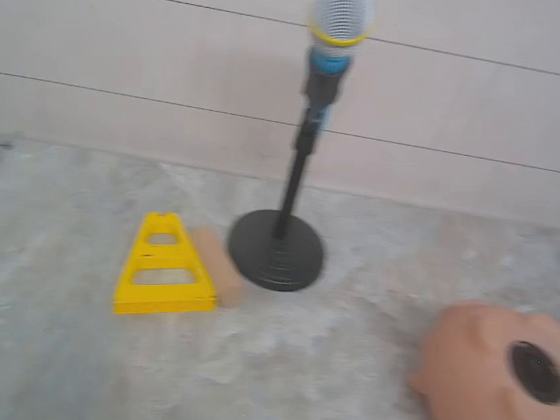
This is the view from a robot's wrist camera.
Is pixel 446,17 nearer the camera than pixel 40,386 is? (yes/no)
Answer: No
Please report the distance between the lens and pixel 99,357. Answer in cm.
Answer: About 36.0 centimetres
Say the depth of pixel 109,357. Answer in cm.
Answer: About 36.2 centimetres
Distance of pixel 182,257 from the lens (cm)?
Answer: About 44.0 centimetres
